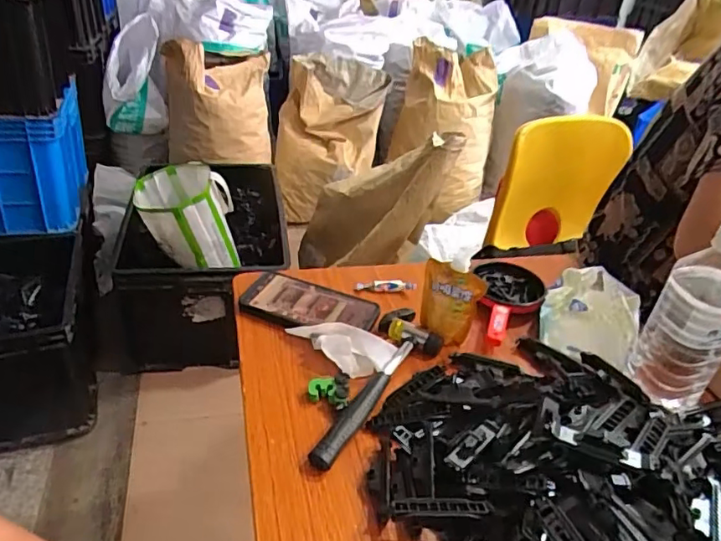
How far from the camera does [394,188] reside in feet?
4.798

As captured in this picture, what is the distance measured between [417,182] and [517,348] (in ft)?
2.408

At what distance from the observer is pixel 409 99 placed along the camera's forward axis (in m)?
2.102

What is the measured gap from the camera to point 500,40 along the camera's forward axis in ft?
8.697

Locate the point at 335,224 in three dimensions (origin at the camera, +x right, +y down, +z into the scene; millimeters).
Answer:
(-79, -140, 1698)

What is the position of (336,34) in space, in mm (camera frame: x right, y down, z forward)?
(-100, -944, 2209)

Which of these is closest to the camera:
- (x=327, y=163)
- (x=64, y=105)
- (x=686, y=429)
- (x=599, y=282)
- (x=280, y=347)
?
(x=686, y=429)

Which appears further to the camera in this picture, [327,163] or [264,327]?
[327,163]

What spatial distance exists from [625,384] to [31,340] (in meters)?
1.070

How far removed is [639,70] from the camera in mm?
1611

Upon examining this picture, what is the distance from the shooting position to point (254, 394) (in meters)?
0.559

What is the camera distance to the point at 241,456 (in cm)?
125.9

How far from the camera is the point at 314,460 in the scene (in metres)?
0.489

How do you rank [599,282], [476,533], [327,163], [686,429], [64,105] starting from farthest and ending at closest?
[327,163] > [64,105] > [599,282] > [686,429] > [476,533]

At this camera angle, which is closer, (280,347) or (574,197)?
(280,347)

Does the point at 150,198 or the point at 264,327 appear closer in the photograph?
the point at 264,327

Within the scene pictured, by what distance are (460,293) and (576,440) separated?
0.204 meters

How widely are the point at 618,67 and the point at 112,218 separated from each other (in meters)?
2.146

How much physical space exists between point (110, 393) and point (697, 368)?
4.135 ft

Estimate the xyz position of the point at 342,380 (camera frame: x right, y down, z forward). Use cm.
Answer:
(-2.0, 11.3, 56.5)

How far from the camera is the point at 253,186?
1.785 meters

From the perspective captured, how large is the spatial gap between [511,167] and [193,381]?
3.046 ft

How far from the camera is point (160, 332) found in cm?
141.4
